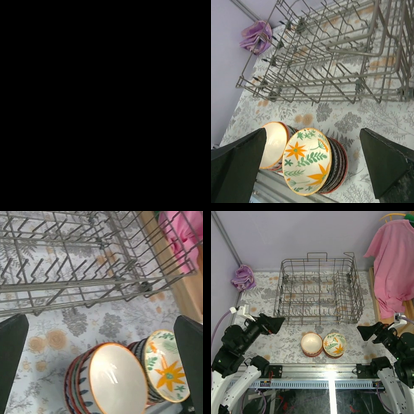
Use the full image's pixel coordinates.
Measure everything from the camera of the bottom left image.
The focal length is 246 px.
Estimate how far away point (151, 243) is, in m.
0.812
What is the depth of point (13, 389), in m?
0.382
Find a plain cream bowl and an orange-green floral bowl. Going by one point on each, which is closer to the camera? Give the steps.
Plain cream bowl: at (113, 382), depth ≈ 36.8 cm
Orange-green floral bowl: at (170, 372), depth ≈ 47.0 cm
Depths: 36.8 < 47.0
Closer: plain cream bowl
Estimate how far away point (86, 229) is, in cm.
66.1
